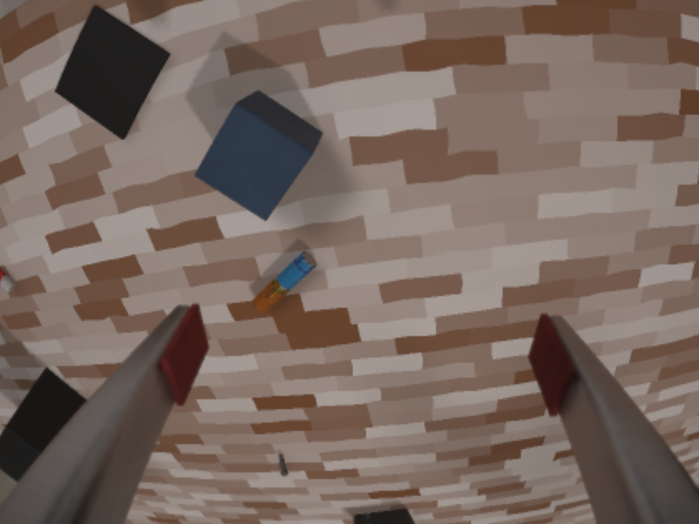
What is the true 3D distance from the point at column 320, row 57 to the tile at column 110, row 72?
106 millimetres
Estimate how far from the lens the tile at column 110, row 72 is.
183 millimetres
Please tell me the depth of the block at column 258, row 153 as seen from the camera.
170 millimetres
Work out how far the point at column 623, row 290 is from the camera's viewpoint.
235 millimetres
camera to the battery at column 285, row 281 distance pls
231 millimetres
